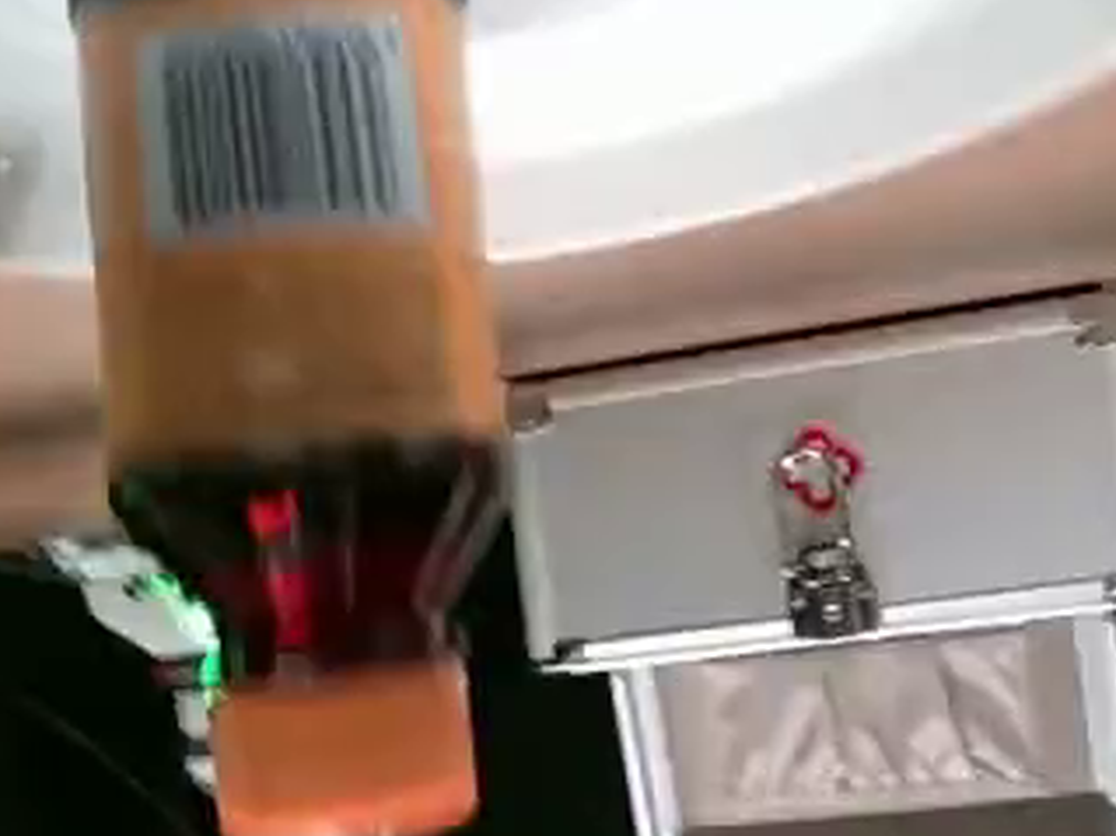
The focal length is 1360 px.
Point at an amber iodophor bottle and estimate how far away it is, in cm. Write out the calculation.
Pixel: (302, 372)
Edges: (101, 372), (492, 341)
Apparent size = √((492 - 101)² + (372 - 341)²) = 392 px
Actual size ≈ 4.1 cm
Distance from the camera = focal length · actual size / apparent size = 1360 · 4.1 / 392 = 14.2 cm
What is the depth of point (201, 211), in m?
0.135
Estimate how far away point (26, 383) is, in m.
0.421
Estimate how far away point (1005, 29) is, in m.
0.189
